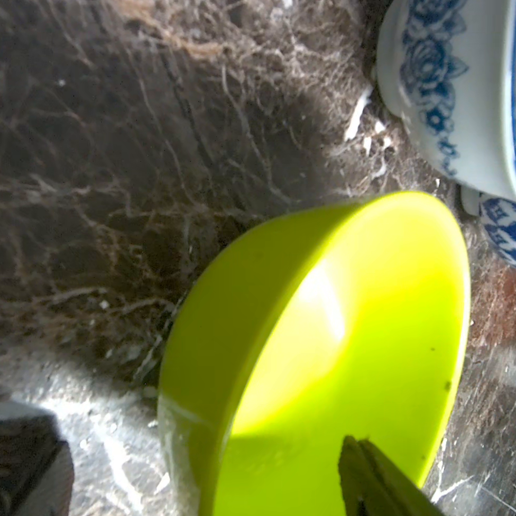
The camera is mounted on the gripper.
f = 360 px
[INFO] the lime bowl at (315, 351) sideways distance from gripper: 1.7 inches right
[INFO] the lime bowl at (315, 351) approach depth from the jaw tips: 1.9 inches
